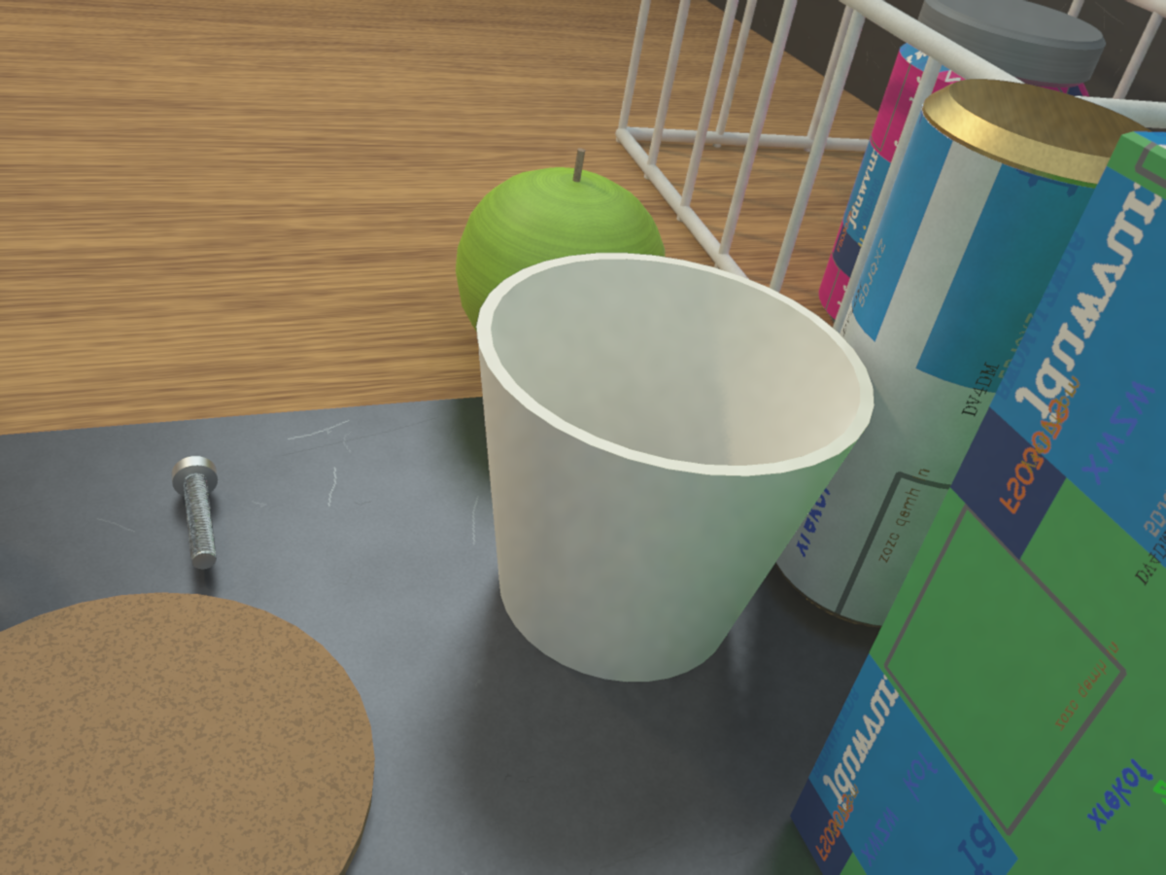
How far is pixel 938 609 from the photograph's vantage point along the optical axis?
0.174 meters

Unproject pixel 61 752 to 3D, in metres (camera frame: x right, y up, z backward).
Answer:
(-0.105, -0.063, -0.205)

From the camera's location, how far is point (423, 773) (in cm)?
21.9

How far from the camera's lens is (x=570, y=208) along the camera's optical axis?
1.025 feet

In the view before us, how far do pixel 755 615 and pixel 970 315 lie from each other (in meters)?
0.099

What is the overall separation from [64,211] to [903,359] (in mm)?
320

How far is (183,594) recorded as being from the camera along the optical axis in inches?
9.54

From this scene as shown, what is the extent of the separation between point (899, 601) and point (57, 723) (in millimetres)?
170

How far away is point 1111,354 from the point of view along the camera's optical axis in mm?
137

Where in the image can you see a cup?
(668, 387)

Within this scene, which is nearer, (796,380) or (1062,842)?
(1062,842)

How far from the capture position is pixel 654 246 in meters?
0.326

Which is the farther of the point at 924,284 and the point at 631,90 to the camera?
the point at 631,90

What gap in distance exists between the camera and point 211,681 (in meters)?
0.224

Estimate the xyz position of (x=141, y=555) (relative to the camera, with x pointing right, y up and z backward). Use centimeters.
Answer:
(-11.1, -3.0, -25.5)

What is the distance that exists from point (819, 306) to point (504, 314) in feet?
0.735

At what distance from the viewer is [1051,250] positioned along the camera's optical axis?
206 millimetres

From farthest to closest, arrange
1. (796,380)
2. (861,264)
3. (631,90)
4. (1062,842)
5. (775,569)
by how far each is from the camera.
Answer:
(631,90), (861,264), (775,569), (796,380), (1062,842)
